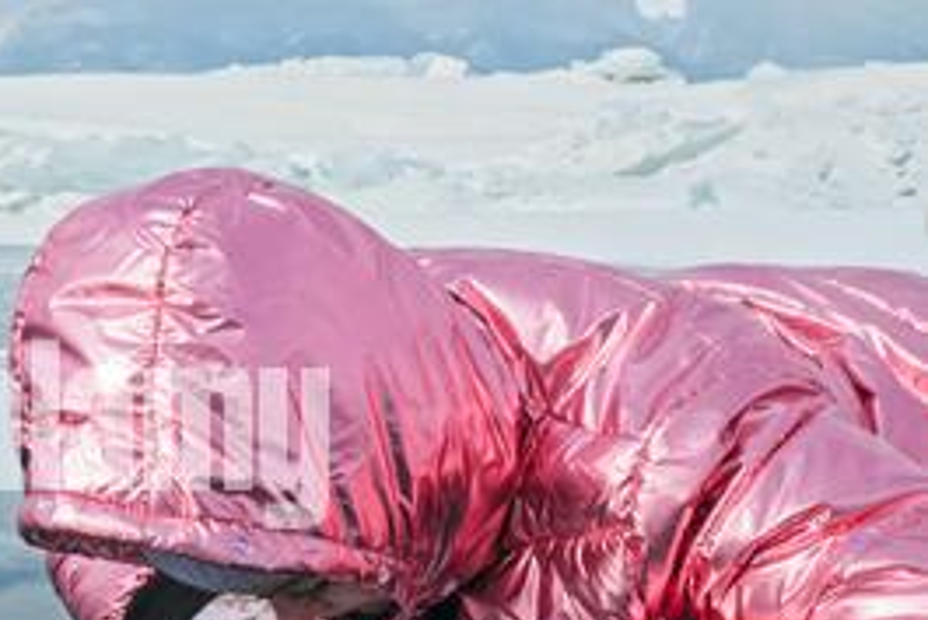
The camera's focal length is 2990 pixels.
Question: how wide is the jacket hood at (257, 390), more than 0.16m? (yes/no)
Answer: Yes

